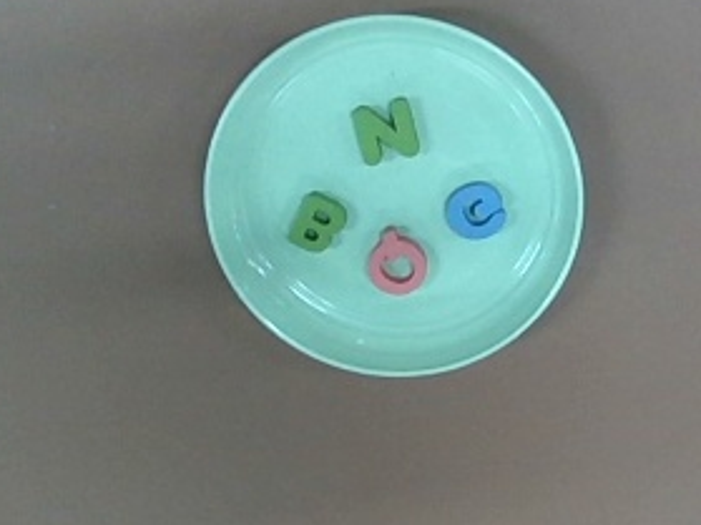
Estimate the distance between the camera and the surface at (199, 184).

Around 0.554m.

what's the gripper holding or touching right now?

no gripper is visible in the photo, and nothing is seen being held or touched.

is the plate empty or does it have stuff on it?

it has a few things on it, so it's not empty.

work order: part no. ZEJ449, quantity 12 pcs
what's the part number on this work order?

ZEJ449

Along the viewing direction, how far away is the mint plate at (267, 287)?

Around 0.549m.

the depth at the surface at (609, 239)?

Around 0.529m.

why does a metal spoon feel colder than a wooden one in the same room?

metal conducts heat away from your hand faster than wood does.

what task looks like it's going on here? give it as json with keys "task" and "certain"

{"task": "possibly picking up or placing toy letters on a plate", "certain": false}

